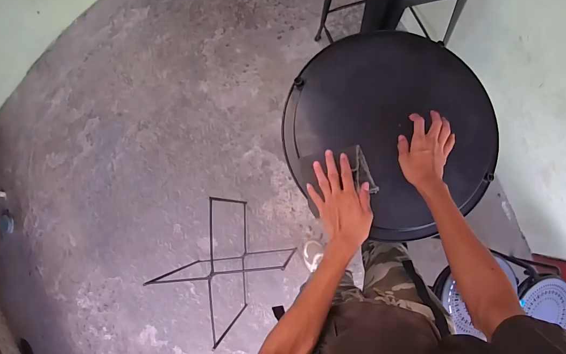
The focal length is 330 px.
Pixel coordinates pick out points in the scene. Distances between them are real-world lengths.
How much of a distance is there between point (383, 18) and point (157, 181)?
1.165 metres

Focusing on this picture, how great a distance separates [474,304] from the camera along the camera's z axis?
327mm

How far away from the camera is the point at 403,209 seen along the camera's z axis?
629 mm

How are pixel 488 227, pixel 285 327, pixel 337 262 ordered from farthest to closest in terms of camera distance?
1. pixel 488 227
2. pixel 337 262
3. pixel 285 327

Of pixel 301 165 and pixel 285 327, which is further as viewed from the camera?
pixel 301 165

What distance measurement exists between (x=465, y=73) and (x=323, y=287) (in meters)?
0.550

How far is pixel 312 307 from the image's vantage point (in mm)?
425

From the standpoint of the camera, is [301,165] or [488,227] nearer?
[301,165]

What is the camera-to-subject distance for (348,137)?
2.070 ft

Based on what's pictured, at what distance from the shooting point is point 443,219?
0.447m

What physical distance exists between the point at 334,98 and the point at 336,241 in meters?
0.289

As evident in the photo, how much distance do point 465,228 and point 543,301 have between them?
0.777 metres

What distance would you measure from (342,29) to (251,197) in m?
0.889

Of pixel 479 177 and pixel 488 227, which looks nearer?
pixel 479 177

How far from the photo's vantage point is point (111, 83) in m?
1.539

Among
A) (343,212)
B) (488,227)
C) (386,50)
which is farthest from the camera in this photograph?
(488,227)

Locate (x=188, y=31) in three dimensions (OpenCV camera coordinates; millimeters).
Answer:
(-503, -742, 1530)

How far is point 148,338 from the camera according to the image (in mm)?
1435

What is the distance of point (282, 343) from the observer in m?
0.382

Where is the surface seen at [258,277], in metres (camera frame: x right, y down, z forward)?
(-0.112, 0.420, 1.364)

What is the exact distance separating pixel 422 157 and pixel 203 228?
3.595ft

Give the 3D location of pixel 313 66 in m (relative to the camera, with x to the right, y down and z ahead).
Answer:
(0.057, -0.236, 0.679)

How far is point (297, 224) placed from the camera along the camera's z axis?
4.556 feet
